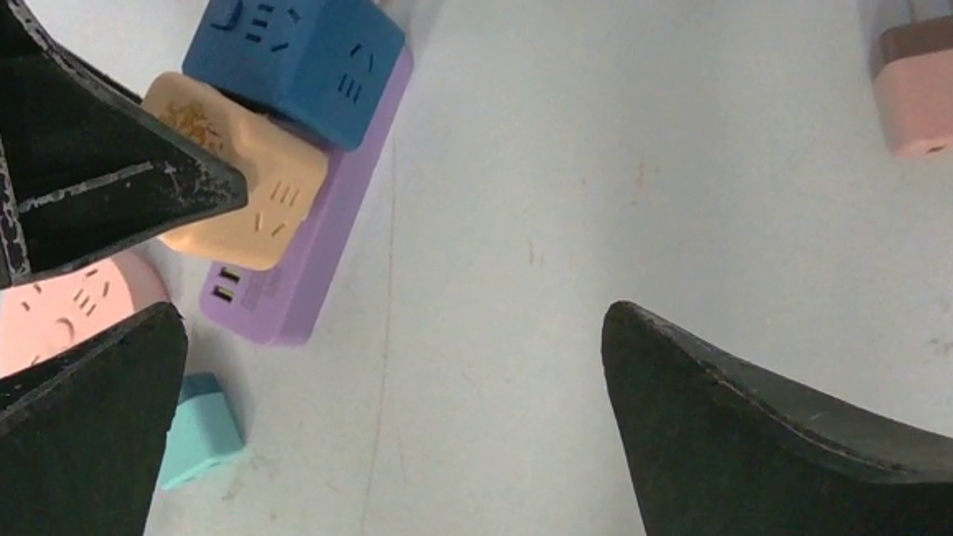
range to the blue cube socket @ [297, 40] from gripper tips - 0.155 metres
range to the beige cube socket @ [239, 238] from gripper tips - 0.130 metres
